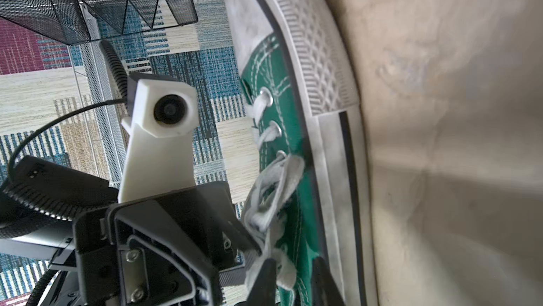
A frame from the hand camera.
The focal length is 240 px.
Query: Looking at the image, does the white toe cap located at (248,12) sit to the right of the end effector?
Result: No.
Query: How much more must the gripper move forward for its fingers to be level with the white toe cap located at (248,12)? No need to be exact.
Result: 6 centimeters.
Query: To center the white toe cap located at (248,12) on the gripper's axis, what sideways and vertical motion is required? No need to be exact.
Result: Left: 2 centimeters, up: 9 centimeters.
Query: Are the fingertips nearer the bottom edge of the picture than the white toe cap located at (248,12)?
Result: Yes.
